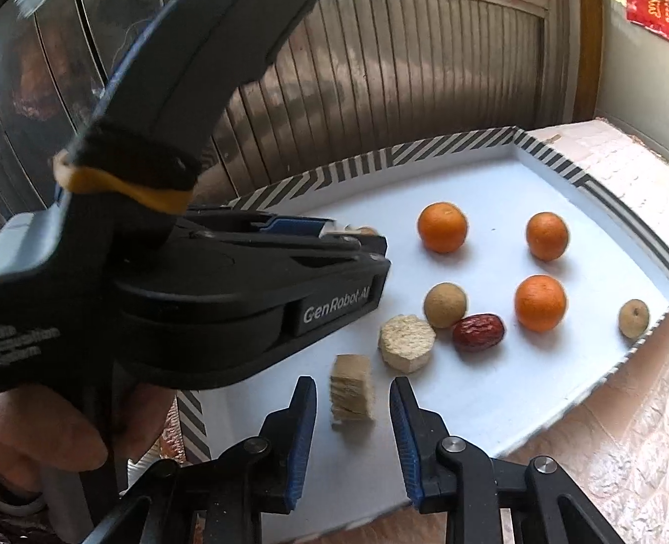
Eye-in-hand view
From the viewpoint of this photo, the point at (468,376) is 0.137 metres away.
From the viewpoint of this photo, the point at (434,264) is 0.189 metres away.
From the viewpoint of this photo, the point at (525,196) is 0.224 metres away.
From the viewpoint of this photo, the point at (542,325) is 0.132 metres away.
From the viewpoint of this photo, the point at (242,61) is 0.046 metres away.
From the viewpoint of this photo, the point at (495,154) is 0.263 metres away.
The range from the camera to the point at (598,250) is 0.171 metres.
